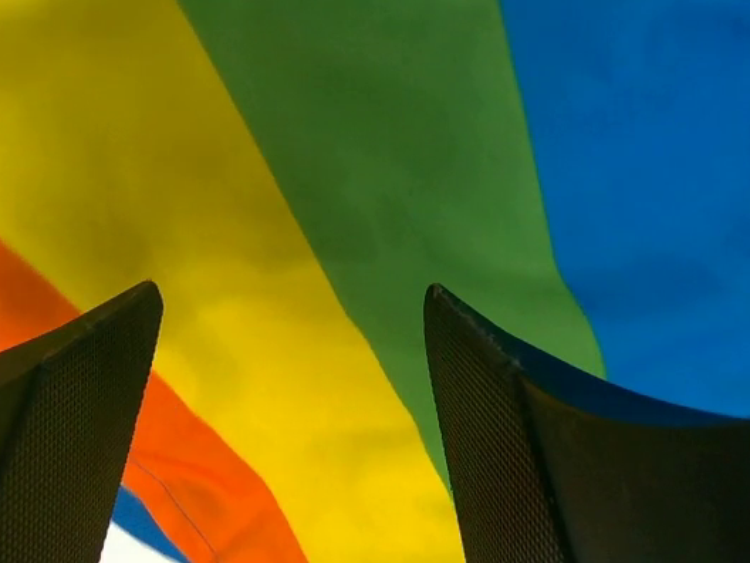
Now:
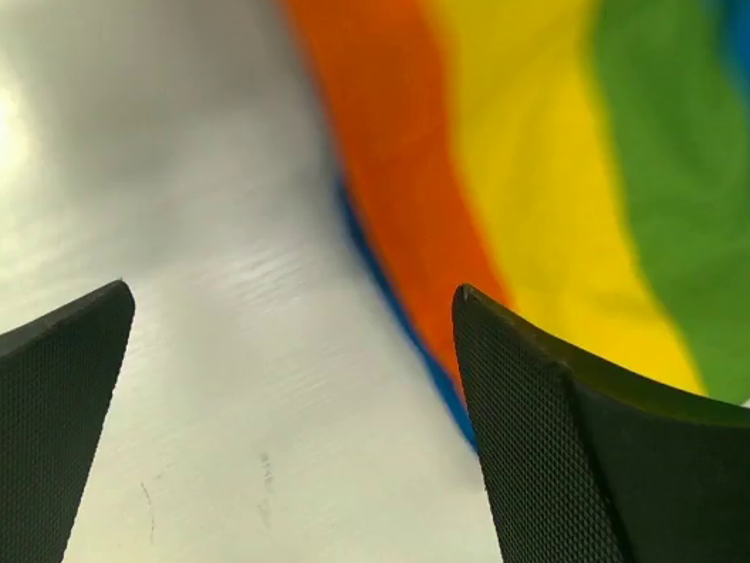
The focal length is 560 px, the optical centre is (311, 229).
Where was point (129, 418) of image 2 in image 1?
hidden
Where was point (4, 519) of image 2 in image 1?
on the gripper
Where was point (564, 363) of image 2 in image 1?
on the gripper
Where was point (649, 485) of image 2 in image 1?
on the gripper
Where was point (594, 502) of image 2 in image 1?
on the gripper
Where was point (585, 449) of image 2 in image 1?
on the gripper
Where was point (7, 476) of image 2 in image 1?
on the gripper
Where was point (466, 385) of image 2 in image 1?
on the gripper
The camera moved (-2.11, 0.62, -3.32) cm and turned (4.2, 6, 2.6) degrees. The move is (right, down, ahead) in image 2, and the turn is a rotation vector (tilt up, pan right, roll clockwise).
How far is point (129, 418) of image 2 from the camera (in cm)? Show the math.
Same point in image 1: hidden, so can't triangulate
Estimated depth ≈ 22.0 cm
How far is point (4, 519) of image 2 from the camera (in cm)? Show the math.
Same point in image 1: it moves with the camera, so can't triangulate
Estimated depth ≈ 8.8 cm
